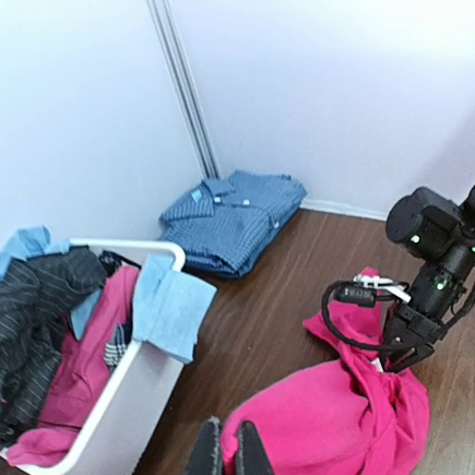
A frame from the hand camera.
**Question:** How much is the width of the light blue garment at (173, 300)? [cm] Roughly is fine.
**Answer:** approximately 9 centimeters

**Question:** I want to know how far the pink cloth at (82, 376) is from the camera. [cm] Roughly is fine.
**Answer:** approximately 42 centimeters

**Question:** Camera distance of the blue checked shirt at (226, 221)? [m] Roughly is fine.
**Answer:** approximately 0.71 meters

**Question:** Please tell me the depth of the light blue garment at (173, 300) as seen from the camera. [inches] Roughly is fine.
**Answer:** approximately 16 inches

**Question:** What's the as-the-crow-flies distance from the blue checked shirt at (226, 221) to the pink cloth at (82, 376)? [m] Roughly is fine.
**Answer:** approximately 0.41 meters

